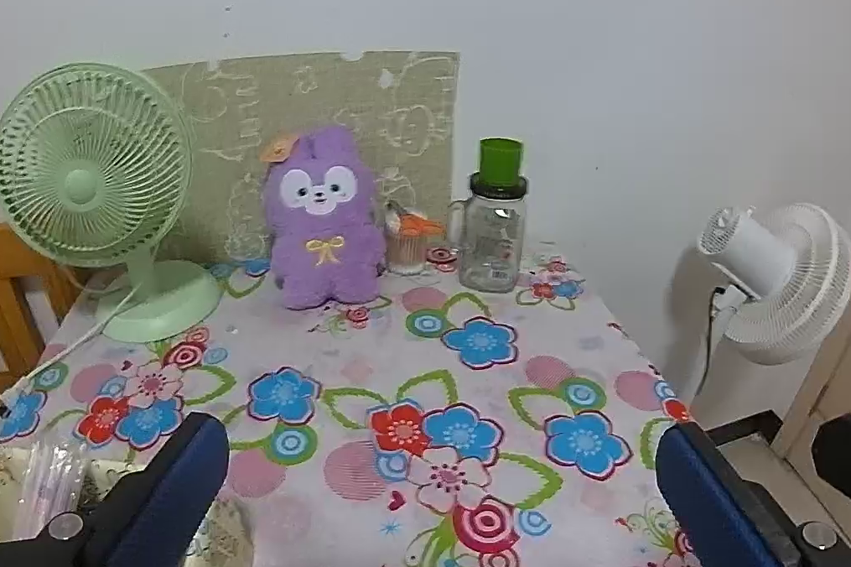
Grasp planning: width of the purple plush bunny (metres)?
Just about 0.126m.

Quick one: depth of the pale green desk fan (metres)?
Approximately 0.385m.

